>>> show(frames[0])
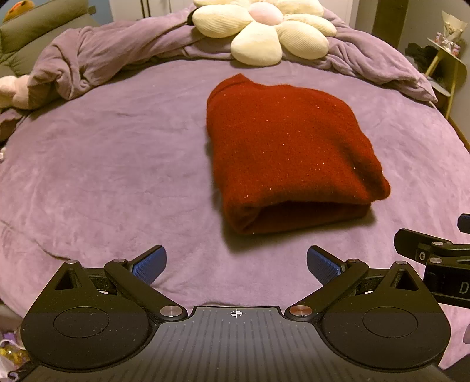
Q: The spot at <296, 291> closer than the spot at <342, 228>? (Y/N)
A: Y
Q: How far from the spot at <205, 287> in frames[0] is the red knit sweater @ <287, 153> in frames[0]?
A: 17.4 cm
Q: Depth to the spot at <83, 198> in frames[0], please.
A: 31.1 cm
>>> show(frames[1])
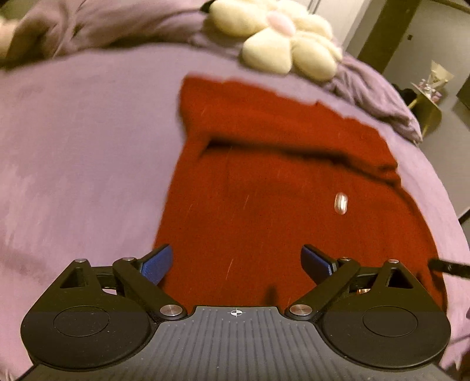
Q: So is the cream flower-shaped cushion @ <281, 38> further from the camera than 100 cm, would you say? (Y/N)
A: N
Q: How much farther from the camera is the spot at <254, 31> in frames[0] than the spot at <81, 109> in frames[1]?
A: 27.7 cm
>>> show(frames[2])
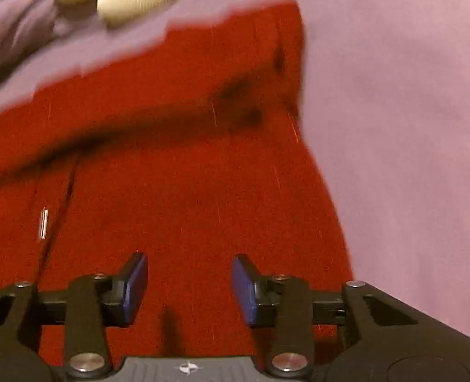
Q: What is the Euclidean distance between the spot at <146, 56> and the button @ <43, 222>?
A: 23.5 cm
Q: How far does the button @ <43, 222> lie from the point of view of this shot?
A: 25.9 cm
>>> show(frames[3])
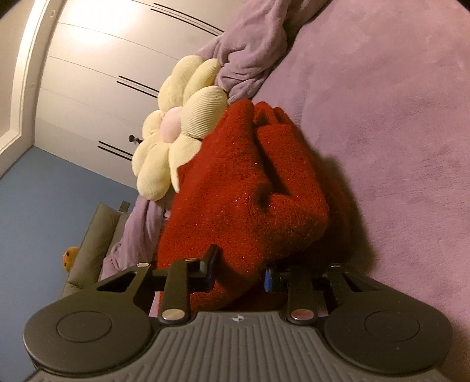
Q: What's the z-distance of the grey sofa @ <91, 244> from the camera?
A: 147.0 cm
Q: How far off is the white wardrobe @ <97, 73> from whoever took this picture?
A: 155.7 cm
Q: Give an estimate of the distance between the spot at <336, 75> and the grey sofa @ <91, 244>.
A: 189.1 cm
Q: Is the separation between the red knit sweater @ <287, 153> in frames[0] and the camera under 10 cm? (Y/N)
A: N
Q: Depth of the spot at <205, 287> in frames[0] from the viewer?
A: 23.1 cm
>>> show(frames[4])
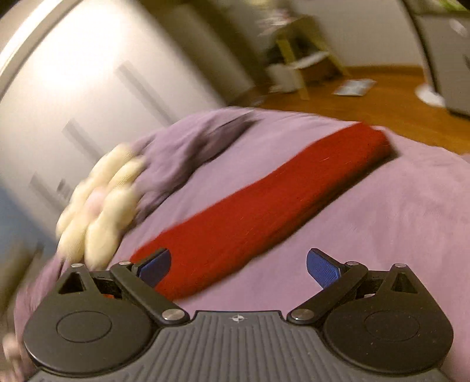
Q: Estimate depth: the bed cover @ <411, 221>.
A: 14.7 cm
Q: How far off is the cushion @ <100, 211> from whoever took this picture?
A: 68.6 cm
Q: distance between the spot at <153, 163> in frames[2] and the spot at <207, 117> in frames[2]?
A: 5.7 cm
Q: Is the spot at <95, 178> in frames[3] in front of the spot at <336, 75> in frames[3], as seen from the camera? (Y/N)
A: N
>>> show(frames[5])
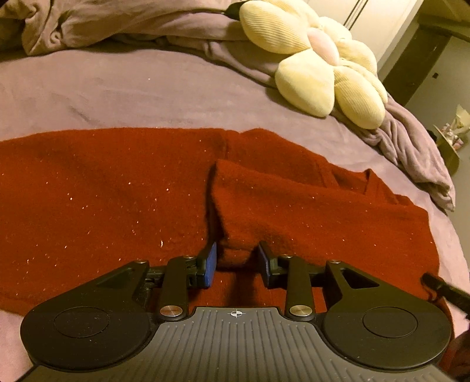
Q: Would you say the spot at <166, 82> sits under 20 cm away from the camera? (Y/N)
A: N
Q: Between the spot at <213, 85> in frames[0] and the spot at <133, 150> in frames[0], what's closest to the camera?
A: the spot at <133, 150> in frames[0]
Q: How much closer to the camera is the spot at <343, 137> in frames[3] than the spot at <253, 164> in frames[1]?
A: 9.2 cm
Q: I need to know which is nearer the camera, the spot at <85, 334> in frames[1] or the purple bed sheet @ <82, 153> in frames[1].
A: the spot at <85, 334> in frames[1]
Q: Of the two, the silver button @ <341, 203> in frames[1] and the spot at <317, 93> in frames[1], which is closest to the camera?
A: the silver button @ <341, 203> in frames[1]
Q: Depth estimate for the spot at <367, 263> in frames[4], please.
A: 15.5 cm
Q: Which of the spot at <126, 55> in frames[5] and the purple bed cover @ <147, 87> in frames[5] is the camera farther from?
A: the spot at <126, 55> in frames[5]
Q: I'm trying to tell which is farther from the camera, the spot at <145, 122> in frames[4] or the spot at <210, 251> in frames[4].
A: the spot at <145, 122> in frames[4]
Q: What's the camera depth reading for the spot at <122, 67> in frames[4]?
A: 154.9 cm
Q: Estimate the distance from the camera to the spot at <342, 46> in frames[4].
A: 135.2 cm
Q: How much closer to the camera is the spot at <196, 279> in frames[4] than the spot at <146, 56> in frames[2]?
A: 11.4 cm
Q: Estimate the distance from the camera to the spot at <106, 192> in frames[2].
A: 26.0 cm
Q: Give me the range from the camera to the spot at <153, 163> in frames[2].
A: 26.5 cm
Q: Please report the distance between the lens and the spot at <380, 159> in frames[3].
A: 12.8 cm
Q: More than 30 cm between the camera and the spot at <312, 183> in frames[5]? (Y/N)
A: N
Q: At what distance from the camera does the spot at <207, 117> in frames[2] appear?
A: 27.6 cm
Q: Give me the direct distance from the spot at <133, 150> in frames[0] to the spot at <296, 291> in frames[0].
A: 35.5 cm
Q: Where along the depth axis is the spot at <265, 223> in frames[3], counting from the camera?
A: 9.9 cm
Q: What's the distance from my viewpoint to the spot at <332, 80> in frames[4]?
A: 171.0 cm
